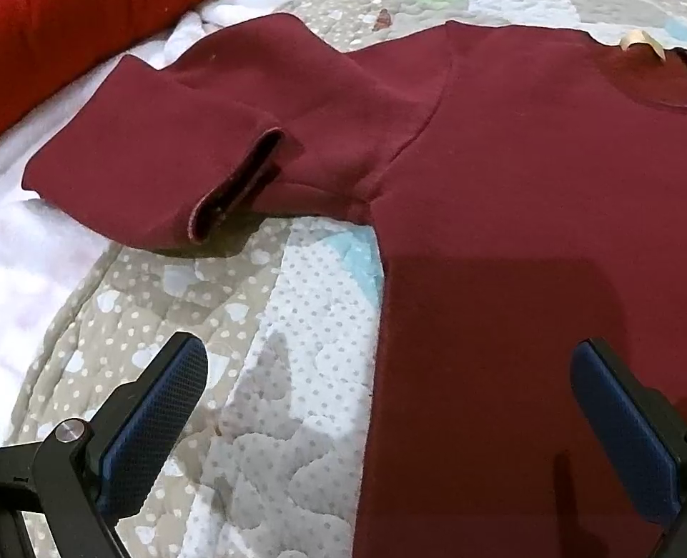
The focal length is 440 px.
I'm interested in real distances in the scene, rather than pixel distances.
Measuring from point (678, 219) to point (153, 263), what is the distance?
0.799ft

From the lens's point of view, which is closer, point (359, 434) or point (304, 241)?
point (359, 434)

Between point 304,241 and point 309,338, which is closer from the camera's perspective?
point 309,338

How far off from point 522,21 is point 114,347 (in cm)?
36.9

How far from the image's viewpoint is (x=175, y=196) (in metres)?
0.173

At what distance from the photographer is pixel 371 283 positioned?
176 mm

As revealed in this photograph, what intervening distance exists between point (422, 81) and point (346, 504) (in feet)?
0.712

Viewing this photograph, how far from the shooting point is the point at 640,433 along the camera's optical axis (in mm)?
69

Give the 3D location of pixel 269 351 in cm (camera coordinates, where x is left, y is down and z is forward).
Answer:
(2.8, 2.7, 16.1)

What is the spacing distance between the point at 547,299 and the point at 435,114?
0.366 ft

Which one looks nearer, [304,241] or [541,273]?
[541,273]

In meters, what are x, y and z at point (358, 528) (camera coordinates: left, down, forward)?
(-0.003, 0.076, 0.118)

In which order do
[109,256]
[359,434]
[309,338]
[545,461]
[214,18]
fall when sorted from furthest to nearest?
[214,18]
[109,256]
[309,338]
[359,434]
[545,461]

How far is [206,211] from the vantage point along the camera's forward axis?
164 millimetres

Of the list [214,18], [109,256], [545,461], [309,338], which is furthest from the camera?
[214,18]

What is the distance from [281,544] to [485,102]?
0.225 metres

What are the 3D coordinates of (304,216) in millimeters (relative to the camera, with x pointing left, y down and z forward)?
(18, -28, 198)

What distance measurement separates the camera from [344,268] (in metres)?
0.181

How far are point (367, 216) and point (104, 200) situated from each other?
12.4 centimetres

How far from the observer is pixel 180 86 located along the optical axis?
0.224m

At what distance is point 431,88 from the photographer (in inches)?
8.87

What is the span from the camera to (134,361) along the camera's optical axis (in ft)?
0.523

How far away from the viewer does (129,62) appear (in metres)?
0.234
